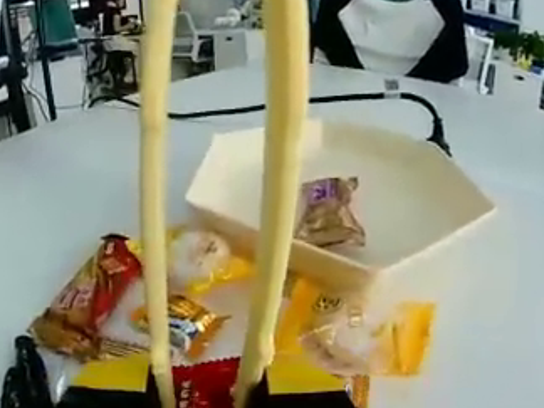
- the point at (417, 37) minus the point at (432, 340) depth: 0.712 m
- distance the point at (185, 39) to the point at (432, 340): 3.732 m
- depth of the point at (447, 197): 0.236 m
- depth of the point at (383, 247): 0.206 m
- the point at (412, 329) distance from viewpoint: 0.138 m
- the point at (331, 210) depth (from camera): 0.203 m
